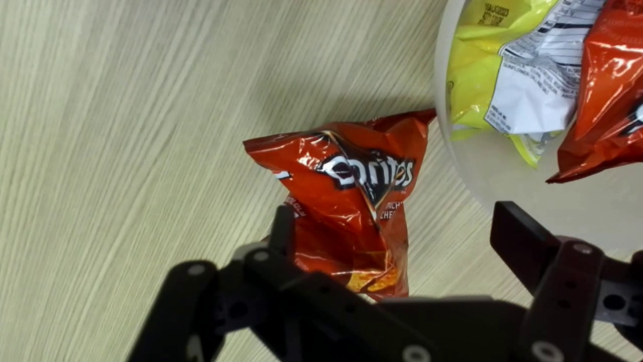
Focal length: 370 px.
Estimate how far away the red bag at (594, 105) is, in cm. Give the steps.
Real size ≈ 7.3 cm
Edge pixels: (594, 24), (594, 174)
Size in pixels = 174 - 24 = 150 px
Depth = focal length * real size / size in pixels = 370 * 7.3 / 150 = 18.0 cm
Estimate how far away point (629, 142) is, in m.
0.18
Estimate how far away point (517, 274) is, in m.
0.14
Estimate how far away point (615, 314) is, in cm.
11.4
